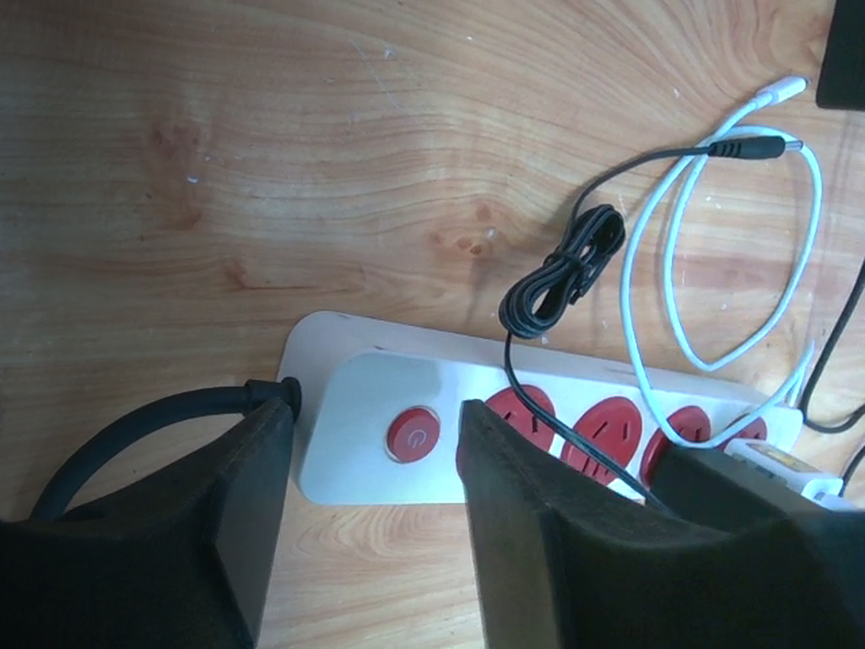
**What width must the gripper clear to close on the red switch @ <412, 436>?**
1.7 cm

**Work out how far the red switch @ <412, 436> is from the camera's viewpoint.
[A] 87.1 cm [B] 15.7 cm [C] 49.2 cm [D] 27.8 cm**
B

